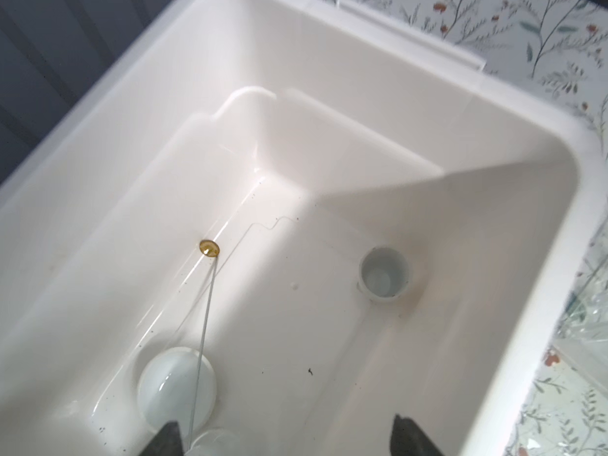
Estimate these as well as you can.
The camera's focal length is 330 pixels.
**Would a sideways shift to the camera's right take the gripper away from or toward the thin rod at (205, 322)?
1: toward 2: away from**
2

**If you read the photo like a line of Hebrew text, does the thin rod at (205, 322) come after or before the middle?
1: after 2: before**
1

